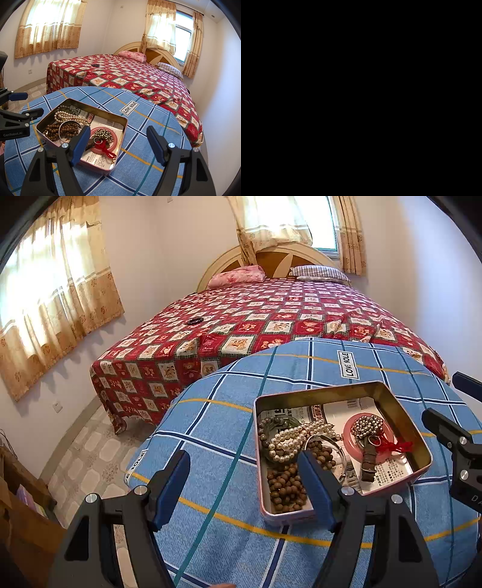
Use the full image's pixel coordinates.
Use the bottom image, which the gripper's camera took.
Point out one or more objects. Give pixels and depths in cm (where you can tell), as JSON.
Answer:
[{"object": "pearl necklace", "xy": [288, 436]}, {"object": "open metal tin", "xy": [399, 403]}, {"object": "pink ring dish", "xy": [349, 434]}, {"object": "red tassel", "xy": [394, 446], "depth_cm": 16.8}, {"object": "blue plaid cloth", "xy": [216, 436], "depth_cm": 24.8}, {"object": "red patterned cover", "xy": [271, 317], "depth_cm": 58.8}]

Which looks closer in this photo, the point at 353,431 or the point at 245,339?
the point at 353,431

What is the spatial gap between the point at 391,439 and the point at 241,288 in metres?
1.693

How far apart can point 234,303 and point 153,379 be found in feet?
2.018

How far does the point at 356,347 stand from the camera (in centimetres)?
36.4

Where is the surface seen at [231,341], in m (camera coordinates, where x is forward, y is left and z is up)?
(0.519, 0.035, 0.182)

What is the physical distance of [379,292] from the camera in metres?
1.511

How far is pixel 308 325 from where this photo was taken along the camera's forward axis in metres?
0.504

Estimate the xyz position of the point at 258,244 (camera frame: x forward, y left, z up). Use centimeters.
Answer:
(155.8, -17.8, 185.1)

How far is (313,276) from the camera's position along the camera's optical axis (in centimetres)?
146.2

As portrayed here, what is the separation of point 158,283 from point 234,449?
2750 millimetres

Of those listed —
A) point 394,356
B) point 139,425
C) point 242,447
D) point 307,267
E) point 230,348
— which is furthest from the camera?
point 307,267

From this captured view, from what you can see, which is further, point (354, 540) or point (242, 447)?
point (242, 447)

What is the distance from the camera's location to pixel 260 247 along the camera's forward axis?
5.204ft

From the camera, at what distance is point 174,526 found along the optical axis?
0.505 feet

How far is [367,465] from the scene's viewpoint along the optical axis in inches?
6.40

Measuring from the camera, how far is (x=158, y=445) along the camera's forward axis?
0.247 metres

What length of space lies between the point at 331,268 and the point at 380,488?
210.6 centimetres
